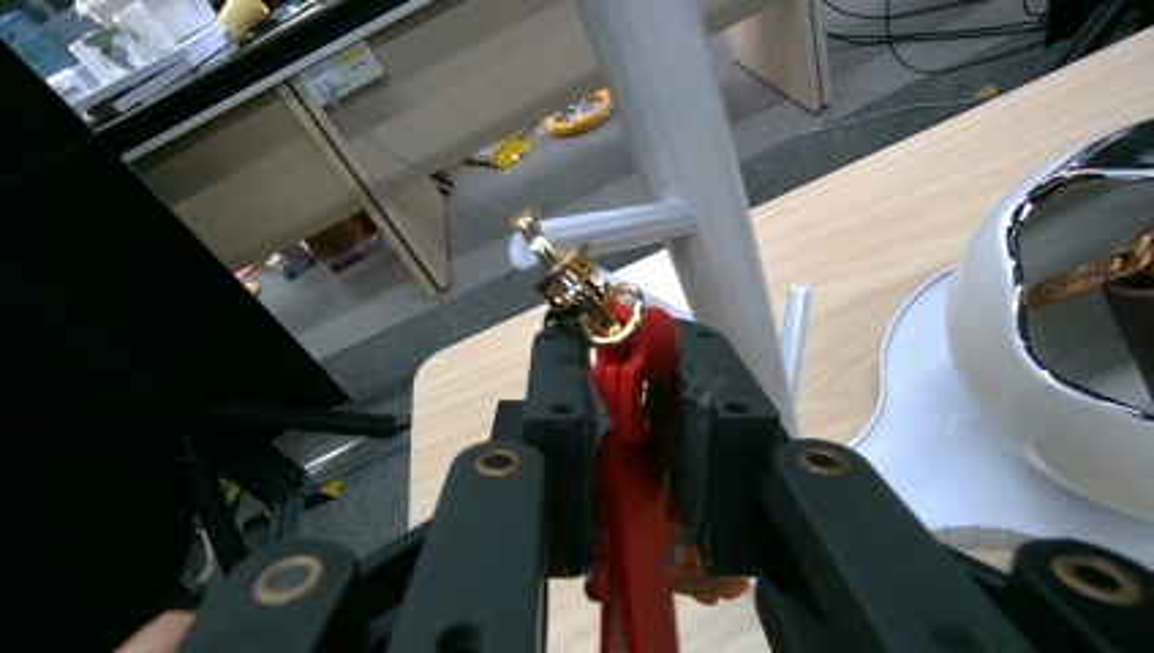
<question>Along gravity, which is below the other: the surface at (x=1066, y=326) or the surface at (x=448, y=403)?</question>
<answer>the surface at (x=448, y=403)</answer>
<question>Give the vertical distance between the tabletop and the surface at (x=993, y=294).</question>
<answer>9.7 cm</answer>
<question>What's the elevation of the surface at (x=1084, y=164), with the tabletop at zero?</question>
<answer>11.7 cm</answer>
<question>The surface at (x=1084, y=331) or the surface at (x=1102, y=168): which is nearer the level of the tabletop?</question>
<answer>the surface at (x=1084, y=331)</answer>
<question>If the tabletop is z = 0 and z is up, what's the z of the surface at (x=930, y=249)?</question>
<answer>0.0 cm</answer>
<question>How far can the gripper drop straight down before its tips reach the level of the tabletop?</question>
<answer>17.8 cm</answer>
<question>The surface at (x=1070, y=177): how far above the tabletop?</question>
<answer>11.6 cm</answer>
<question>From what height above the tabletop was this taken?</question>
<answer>25.8 cm</answer>
